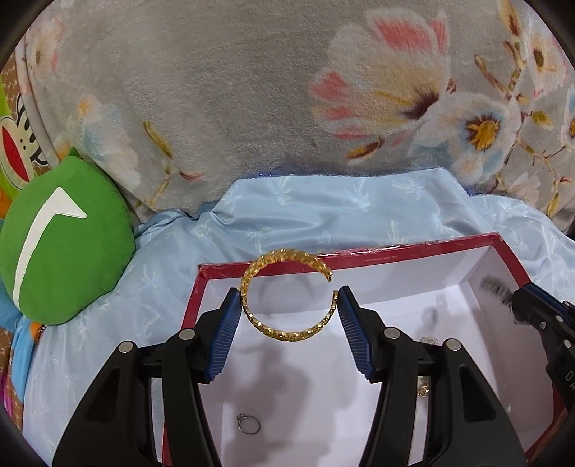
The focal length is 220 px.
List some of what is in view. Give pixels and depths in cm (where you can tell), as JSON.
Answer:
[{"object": "red-rimmed box", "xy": [377, 253], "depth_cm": 17.9}, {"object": "small pale trinket", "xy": [429, 340]}, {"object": "thin silver ring", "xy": [249, 424]}, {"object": "gold bangle", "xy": [288, 296]}, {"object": "grey floral blanket", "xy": [234, 90], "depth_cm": 21.5}, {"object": "light blue sheet", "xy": [323, 216], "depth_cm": 28.6}]

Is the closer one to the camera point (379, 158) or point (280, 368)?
point (280, 368)

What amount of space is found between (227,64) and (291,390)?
34.5 cm

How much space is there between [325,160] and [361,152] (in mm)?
52

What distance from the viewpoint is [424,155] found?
0.267m

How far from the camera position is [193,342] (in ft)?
0.226

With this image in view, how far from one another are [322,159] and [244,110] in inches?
4.94

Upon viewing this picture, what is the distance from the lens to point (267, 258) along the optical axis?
0.445 ft

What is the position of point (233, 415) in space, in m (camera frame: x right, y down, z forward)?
(-0.052, 0.174, 0.154)

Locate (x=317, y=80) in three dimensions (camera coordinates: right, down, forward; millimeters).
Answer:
(33, -170, 202)

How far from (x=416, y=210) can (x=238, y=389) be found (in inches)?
11.94

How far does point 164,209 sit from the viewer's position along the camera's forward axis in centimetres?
36.6

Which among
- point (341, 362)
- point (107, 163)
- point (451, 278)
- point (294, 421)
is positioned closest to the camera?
point (294, 421)

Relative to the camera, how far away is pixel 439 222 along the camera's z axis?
0.816 feet

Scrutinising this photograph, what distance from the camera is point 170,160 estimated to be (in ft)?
0.941

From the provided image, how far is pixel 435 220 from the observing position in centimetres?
25.1

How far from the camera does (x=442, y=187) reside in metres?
0.250
